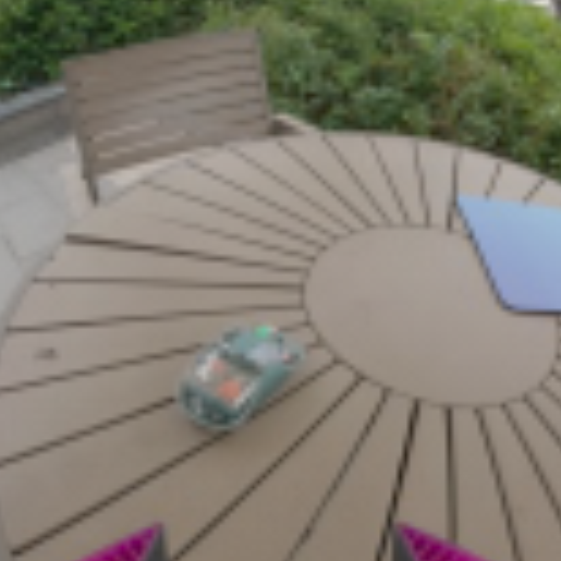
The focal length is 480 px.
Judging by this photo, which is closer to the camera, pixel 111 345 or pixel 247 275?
pixel 111 345

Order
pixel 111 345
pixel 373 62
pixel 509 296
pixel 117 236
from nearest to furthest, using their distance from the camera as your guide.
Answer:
pixel 111 345
pixel 509 296
pixel 117 236
pixel 373 62

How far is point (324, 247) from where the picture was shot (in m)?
0.48

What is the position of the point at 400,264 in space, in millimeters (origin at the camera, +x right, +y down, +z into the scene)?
(117, -18, 460)

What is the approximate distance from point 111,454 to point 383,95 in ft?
7.21

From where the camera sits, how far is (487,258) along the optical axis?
0.46 metres

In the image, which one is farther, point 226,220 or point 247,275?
point 226,220

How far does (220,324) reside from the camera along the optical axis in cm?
39.3

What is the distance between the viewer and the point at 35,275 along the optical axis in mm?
451

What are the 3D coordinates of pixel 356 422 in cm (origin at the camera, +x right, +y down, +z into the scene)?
(5.3, 9.7, 31.6)

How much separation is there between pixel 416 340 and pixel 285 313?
0.11m

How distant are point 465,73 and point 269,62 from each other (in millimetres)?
1050

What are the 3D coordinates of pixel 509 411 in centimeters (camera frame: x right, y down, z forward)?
(17.4, 9.4, 32.2)

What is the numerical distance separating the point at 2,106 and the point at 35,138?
0.37 m

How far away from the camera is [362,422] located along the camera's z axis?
1.037ft

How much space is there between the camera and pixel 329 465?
0.946ft

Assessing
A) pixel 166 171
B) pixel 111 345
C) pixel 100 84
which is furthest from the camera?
pixel 100 84

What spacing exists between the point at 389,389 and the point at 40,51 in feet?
10.99

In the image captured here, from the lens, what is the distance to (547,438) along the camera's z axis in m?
0.30

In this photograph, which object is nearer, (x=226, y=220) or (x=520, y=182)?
(x=226, y=220)

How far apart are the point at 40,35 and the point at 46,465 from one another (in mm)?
3301

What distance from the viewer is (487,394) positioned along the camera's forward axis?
13.12 inches

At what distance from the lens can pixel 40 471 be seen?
0.907 ft
